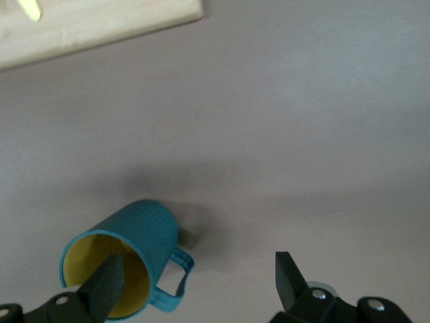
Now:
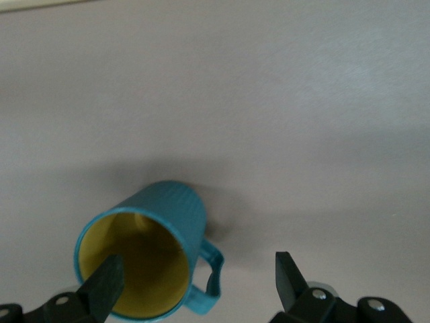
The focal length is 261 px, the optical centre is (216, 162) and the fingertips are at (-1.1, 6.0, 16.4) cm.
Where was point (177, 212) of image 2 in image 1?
[147, 231]
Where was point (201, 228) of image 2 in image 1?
[170, 240]
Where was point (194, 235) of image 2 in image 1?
[162, 249]
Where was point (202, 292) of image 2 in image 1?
[168, 293]
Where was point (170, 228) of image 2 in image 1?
[138, 247]
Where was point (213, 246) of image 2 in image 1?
[185, 253]
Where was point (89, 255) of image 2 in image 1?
[73, 267]
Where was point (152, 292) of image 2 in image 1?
[128, 296]
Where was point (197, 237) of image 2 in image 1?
[165, 249]
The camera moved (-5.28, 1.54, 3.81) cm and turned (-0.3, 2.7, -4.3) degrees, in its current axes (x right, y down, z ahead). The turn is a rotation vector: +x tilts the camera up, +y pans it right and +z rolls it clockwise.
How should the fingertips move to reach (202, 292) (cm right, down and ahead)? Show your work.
Match in image 1: (168, 293)
Lens distortion: small
With the camera's turn undone = (168, 293) rotated by (0.3, -2.7, 4.3) degrees = (146, 288)
Parallax in x = 146 − 202 = -56 px
Pixels from centre = 146 − 216 = -70 px
Depth = (focal length × move right − pixels from centre × move ahead) ÷ parallax = (261 × (-5.28) − (-70) × 3.81) ÷ (-56) = (-1378.08 − (-266.7)) ÷ (-56) = -1111.38 ÷ (-56) = 19.8 cm
Right of the camera = (x − centre x) × depth ÷ focal length = (202 − 216) × 19.8 ÷ 261 = -1.1 cm
Down from the camera = (y − centre y) × depth ÷ focal length = (292 − 162) × 19.8 ÷ 261 = 9.9 cm
From the fingertips = (right, down, depth) − fingertips = (-1.1, 9.9, 19.8) − (-1.1, 6.0, 16.4) = (0.0, 3.9, 3.4) cm
Between the fingers? no
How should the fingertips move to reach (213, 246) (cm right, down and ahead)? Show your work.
Match in image 1: (185, 253)
Lens distortion: small
With the camera's turn undone = (185, 253) rotated by (0.3, -2.7, 4.3) degrees = (166, 249)
Parallax in x = 166 − 213 = -47 px
Pixels from centre = 166 − 216 = -50 px
Depth = (focal length × move right − pixels from centre × move ahead) ÷ parallax = (261 × (-5.28) − (-50) × 3.81) ÷ (-47) = (-1378.08 − (-190.5)) ÷ (-47) = -1187.58 ÷ (-47) = 25.3 cm
Right of the camera = (x − centre x) × depth ÷ focal length = (213 − 216) × 25.3 ÷ 261 = -0.3 cm
Down from the camera = (y − centre y) × depth ÷ focal length = (246 − 162) × 25.3 ÷ 261 = 8.1 cm
From the fingertips = (right, down, depth) − fingertips = (-0.3, 8.1, 25.3) − (-1.1, 6.0, 16.4) = (0.8, 2.1, 8.9) cm
Between the fingers? no
